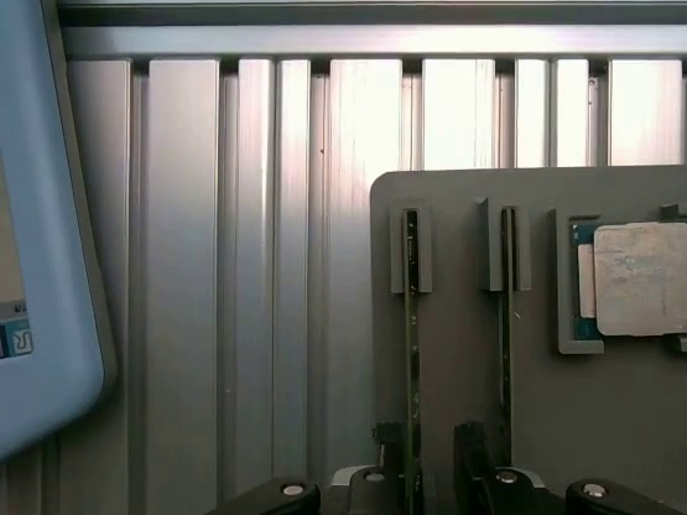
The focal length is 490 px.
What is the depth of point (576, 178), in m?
0.200
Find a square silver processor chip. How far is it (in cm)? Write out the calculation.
Position in the image: (643, 280)
Edge pixels: (648, 222), (648, 336)
Span in the image = 336 − 222 = 114 px
Real span ≈ 4.4 cm
Distance = focal length × real span ÷ span in the image = 490 × 4.4 ÷ 114 = 18.9 cm
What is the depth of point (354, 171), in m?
0.210
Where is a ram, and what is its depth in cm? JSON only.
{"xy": [410, 339], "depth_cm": 17.9}
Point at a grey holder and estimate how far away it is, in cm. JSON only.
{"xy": [620, 440], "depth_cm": 19.9}
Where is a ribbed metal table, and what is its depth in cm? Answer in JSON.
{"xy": [248, 280], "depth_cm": 21.1}
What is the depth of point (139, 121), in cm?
21.4
